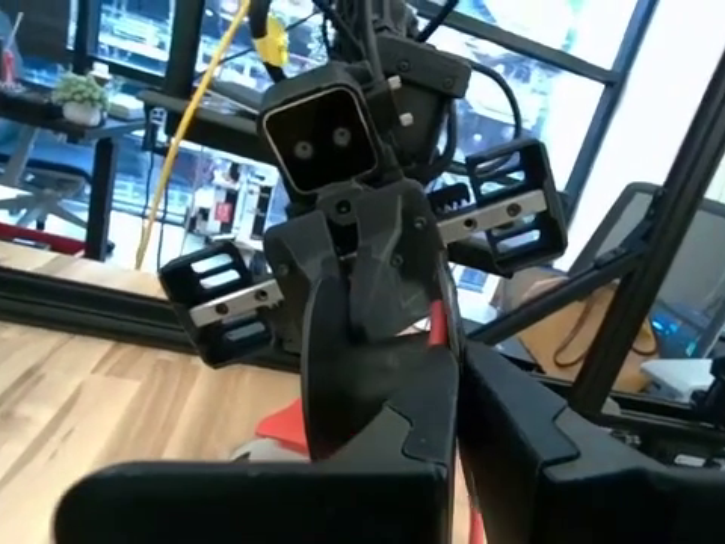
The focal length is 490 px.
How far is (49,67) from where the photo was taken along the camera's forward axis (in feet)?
9.456

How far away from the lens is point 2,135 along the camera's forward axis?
2.407 metres

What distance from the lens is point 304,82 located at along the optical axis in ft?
0.733

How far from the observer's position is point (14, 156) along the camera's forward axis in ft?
7.839

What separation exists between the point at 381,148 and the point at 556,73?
335.8 centimetres

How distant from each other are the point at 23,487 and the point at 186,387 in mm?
150

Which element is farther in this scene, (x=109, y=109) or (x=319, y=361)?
(x=109, y=109)

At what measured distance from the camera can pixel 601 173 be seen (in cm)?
309.3

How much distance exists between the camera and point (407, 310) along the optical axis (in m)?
0.184

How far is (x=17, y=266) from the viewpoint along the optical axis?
0.582 meters

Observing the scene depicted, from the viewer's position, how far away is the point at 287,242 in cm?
20.3

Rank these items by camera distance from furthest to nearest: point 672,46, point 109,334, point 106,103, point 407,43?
1. point 672,46
2. point 106,103
3. point 109,334
4. point 407,43

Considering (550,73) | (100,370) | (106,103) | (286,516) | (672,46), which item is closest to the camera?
(286,516)

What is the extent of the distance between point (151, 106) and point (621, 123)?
2997 mm

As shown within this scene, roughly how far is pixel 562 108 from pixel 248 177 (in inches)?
82.21

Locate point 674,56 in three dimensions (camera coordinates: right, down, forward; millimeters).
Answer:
(1836, -1270, 2721)

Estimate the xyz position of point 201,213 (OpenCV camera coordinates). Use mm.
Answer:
(-993, -362, 3136)

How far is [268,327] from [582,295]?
407 millimetres

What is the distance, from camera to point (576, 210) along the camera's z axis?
324.6 cm

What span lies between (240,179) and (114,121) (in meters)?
1.272

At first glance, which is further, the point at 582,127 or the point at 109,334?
the point at 582,127

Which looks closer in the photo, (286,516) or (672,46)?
(286,516)

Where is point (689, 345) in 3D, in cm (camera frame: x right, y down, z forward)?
(81.7, 18.3, 114.7)
